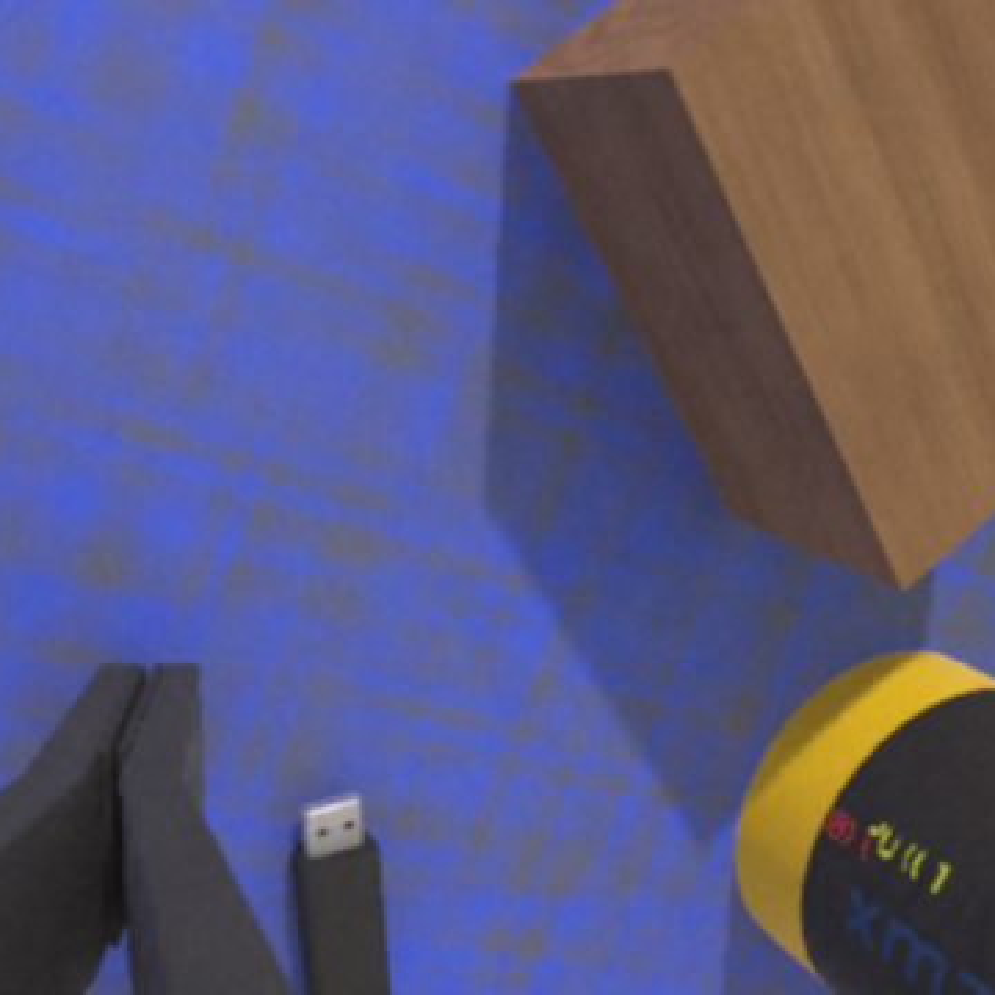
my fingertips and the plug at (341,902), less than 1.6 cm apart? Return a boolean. false
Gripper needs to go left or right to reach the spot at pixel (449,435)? right
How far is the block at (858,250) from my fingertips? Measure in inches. around 3.9 in
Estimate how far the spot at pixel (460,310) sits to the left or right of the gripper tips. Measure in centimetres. right 3.7 cm
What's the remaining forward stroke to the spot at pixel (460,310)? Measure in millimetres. around 17 mm
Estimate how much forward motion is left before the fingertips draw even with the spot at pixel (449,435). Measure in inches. around 0.7 in
